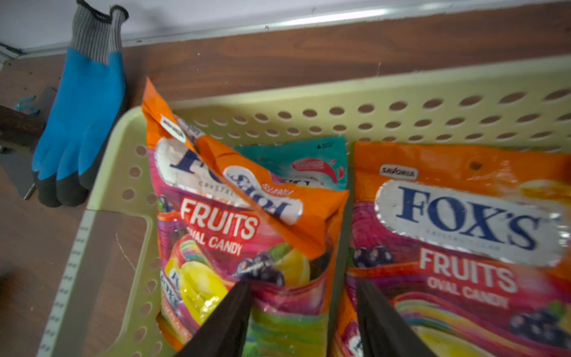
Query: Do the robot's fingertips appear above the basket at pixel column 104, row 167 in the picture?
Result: No.
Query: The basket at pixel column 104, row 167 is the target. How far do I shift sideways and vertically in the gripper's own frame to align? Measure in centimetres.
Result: It's 12.5 centimetres left and 3.7 centimetres up in the gripper's frame.
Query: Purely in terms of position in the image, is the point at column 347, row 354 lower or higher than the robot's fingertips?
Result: The point at column 347, row 354 is lower in the image.
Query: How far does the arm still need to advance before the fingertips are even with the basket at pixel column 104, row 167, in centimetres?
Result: Estimated 5.7 centimetres.
